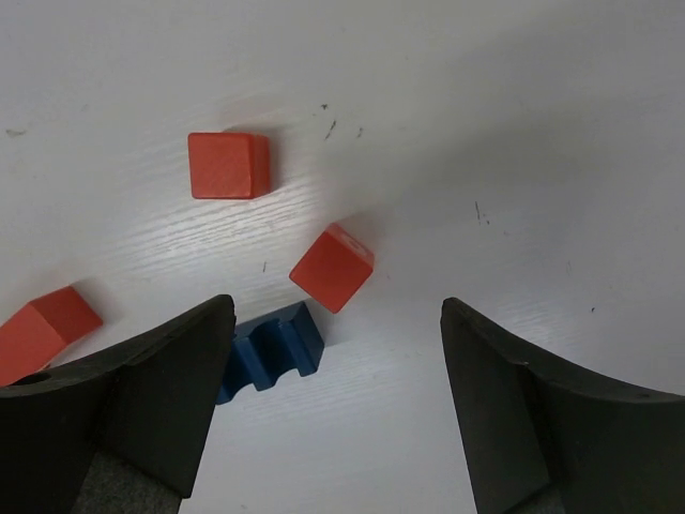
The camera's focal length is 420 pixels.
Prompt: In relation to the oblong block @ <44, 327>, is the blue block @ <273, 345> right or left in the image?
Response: Right.

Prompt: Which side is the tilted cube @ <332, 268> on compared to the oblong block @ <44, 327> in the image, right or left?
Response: Right.

